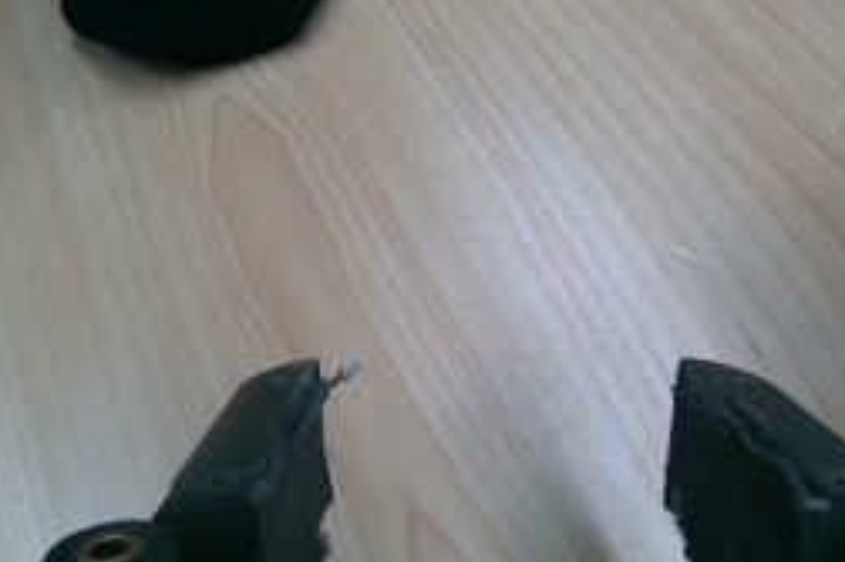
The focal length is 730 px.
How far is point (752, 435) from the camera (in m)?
0.081
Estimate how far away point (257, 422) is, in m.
0.083
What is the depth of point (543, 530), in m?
0.148
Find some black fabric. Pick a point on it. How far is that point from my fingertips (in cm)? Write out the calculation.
Where the fingertips would meet: pixel (497, 419), depth ≈ 11.2 cm
Black fabric: pixel (180, 18), depth ≈ 20.0 cm
Ahead = object depth - fingertip depth = 20.0 - 11.2 = 8.8 cm
Right of the fingertips ≈ -8.0 cm
Down from the fingertips ≈ -10.5 cm
Distance = √(ahead² + right² + down²) = √(8.8² + (-8.0)² + (-10.5)²) = 15.9 cm
